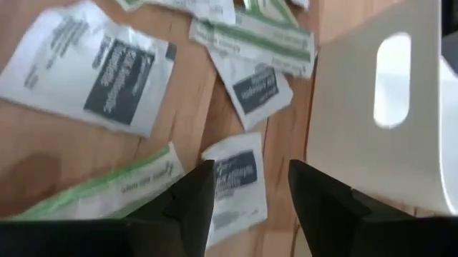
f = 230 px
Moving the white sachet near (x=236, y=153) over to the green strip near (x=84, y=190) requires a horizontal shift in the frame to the left.
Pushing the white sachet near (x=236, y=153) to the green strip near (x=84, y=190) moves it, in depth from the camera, closer
